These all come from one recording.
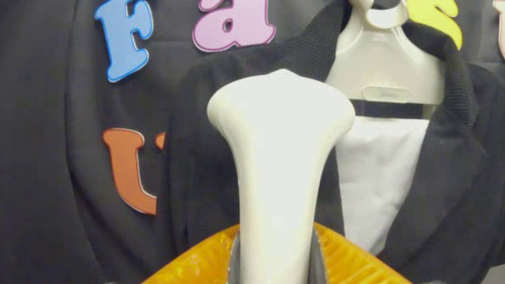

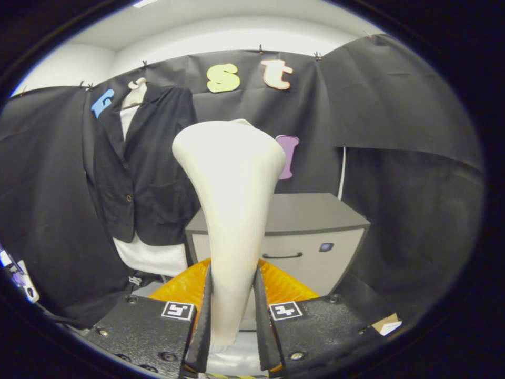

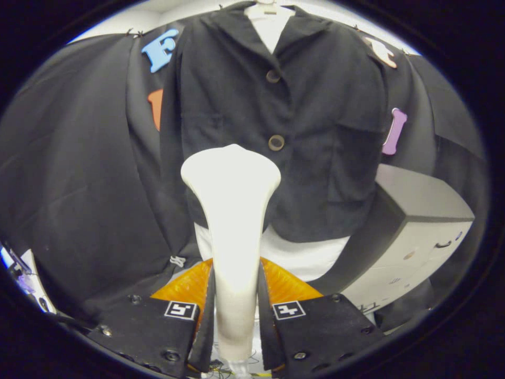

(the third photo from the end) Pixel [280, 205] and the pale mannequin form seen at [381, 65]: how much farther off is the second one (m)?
0.092 meters
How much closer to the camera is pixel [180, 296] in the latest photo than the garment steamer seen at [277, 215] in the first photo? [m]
0.040 meters
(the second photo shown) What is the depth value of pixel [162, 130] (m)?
0.430 meters
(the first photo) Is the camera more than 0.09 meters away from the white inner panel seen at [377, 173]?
yes
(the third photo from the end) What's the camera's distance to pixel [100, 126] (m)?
0.691 meters
